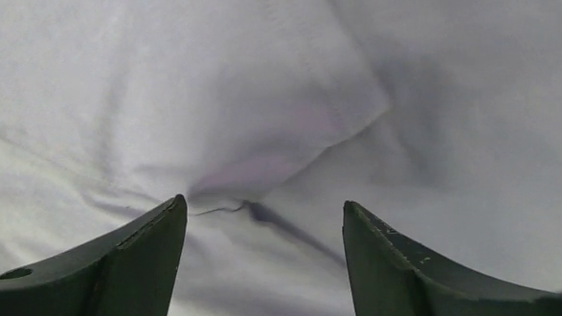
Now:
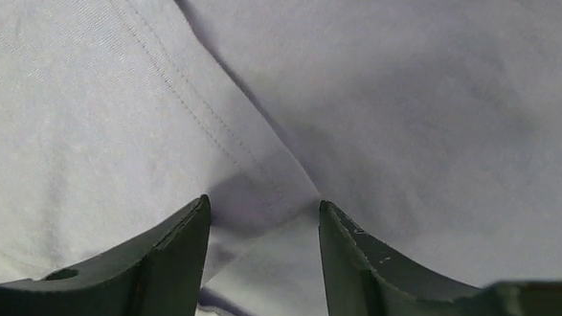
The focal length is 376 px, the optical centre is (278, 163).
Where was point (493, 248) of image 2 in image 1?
[544, 167]
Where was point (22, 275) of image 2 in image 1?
[71, 187]
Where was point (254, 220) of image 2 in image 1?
[318, 132]
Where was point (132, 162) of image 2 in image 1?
[201, 67]
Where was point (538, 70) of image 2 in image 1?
out of view
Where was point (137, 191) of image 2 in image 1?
[202, 99]
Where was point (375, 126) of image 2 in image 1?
[450, 38]
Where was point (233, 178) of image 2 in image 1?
[302, 87]
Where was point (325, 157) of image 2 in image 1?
[397, 68]
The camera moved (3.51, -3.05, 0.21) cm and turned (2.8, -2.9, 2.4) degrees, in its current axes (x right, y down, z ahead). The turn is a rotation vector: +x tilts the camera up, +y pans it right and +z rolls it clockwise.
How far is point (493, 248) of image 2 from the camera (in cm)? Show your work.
Match in image 1: (544, 167)
Lens distortion: small
Without the rotation = (544, 167) rotated by (-2.8, 2.9, -2.4) degrees = (574, 174)
Shift in x = 574 - 493 = 81 px
Pixels from centre = 574 - 278 = 296 px
Depth = (focal length · move right - pixels from centre · move ahead) / shift = (376 · 3.51 - 296 · 0.21) / 81 = (1319.76 - 62.16) / 81 = 1257.6 / 81 = 15.5 cm
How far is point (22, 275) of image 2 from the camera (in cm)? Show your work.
Match in image 1: (71, 187)
Lens distortion: small
Without the rotation = (71, 187) rotated by (-2.8, 2.9, -2.4) degrees = (96, 213)
Shift in x = 96 - 22 = 74 px
Pixels from centre = 96 - 278 = -182 px
Depth = (focal length · move right - pixels from centre · move ahead) / shift = (376 · 3.51 - (-182) · 0.21) / 74 = (1319.76 - (-38.22)) / 74 = 1357.98 / 74 = 18.4 cm
